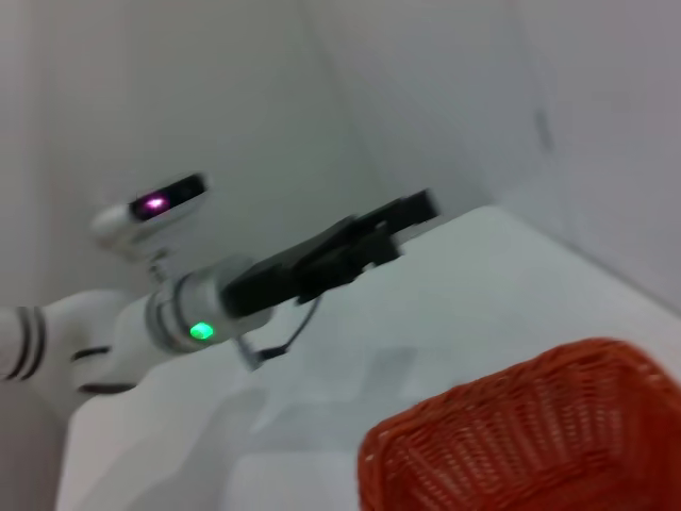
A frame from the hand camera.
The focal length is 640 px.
Looking at this photo, what's the depth of the orange basket at pixel [521, 435]?
a. 211 mm b. 448 mm c. 100 mm
b
Pixel [311, 204] and pixel [3, 175]: which is further from the camera?
a. pixel [3, 175] b. pixel [311, 204]
b
Estimate how far from the lens pixel [414, 415] is.
a. 438 mm b. 302 mm
a
